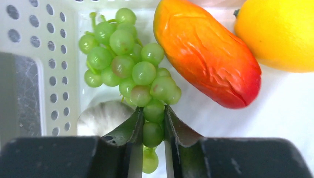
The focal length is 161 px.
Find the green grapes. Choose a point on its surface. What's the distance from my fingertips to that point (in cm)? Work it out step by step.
Where the fingertips would meet: at (154, 107), depth ≈ 15.0 cm
Green grapes: at (127, 61), depth ≈ 12.7 cm
Forward = object depth - fingertip depth = 12.7 - 15.0 = -2.3 cm
Right of the fingertips ≈ -2.1 cm
Down from the fingertips ≈ -3.9 cm
Total distance = sqrt(forward^2 + right^2 + down^2) = sqrt((-2.3)^2 + (-2.1)^2 + (-3.9)^2) = 5.0 cm
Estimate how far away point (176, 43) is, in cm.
12.3
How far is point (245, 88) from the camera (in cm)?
12.2
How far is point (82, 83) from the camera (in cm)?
17.0
